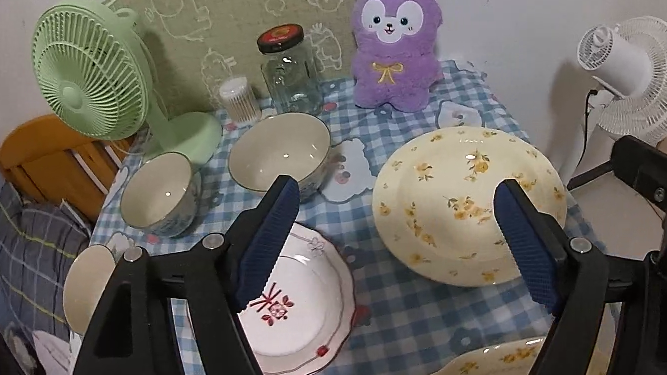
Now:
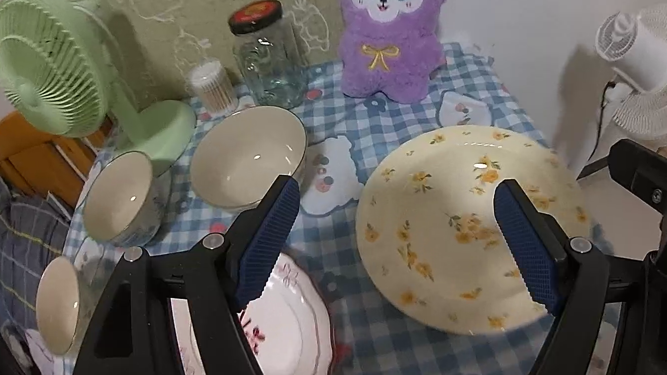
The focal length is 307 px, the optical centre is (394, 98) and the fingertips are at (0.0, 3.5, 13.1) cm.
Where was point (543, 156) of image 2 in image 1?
[524, 149]
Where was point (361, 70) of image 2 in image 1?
[371, 84]
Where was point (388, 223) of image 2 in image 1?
[398, 203]
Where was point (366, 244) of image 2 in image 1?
[381, 218]
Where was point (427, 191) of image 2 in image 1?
[429, 179]
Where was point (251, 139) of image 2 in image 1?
[281, 140]
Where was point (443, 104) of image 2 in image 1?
[441, 111]
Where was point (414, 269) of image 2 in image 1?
[420, 238]
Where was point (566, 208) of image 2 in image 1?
[544, 188]
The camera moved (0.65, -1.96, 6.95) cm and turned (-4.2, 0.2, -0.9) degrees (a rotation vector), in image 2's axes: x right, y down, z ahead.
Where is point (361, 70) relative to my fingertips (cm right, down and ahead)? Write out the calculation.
Same point in image 1: (371, 84)
Lens distortion: small
Corrected for the turn = (371, 84) rotated by (4.2, -0.2, 0.9) degrees = (370, 61)
Parallax in x = 370 - 361 = 9 px, too small to triangulate
Estimated depth ≈ 37.6 cm
Right of the camera = (x - centre x) * depth / focal length = (361 - 394) * 37.6 / 307 = -4.0 cm
Down from the camera = (y - centre y) * depth / focal length = (70 - 98) * 37.6 / 307 = -3.4 cm
Offset = (right, down, depth) - fingertips = (-4.0, -3.4, 37.6) - (0.0, 3.5, 13.1) = (-4.0, -6.9, 24.5) cm
Between the fingers? no
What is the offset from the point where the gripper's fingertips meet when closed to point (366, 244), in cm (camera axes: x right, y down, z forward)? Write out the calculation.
Same point in image 1: (381, 218)
Lens distortion: too large to triangulate
Estimated depth ≈ 22.3 cm
Right of the camera ≈ -2.2 cm
Down from the camera ≈ 11.5 cm
Offset = (right, down, depth) - fingertips = (-2.2, 11.5, 22.3) - (0.0, 3.5, 13.1) = (-2.2, 8.0, 9.2) cm
Between the fingers? no
